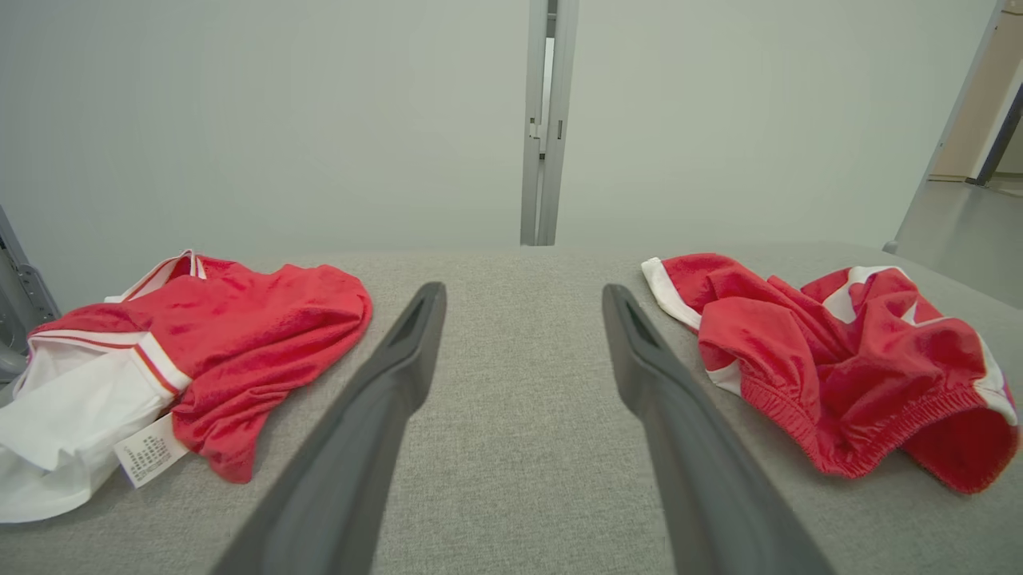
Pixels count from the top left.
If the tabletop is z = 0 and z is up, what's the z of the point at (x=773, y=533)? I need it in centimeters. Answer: 17.1 cm
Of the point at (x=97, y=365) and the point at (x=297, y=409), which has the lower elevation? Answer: The point at (x=297, y=409)
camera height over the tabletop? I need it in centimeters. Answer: 22.4 cm
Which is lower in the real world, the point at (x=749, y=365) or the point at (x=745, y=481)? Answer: The point at (x=749, y=365)
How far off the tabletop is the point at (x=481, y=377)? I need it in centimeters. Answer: 0.0 cm
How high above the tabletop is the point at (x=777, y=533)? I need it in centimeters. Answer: 17.1 cm
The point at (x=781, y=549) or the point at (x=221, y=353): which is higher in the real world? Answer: The point at (x=781, y=549)
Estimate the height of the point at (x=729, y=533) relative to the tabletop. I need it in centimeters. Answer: 16.9 cm
